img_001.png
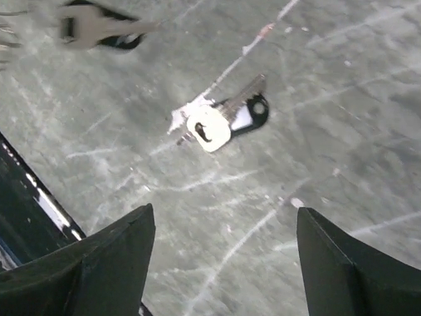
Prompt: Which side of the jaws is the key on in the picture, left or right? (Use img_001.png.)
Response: Left.

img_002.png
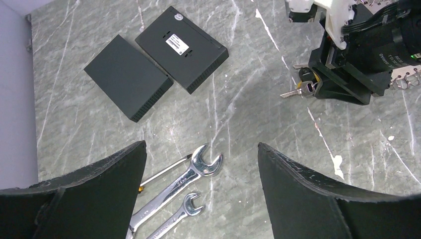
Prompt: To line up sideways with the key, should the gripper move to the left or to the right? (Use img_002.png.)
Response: Right.

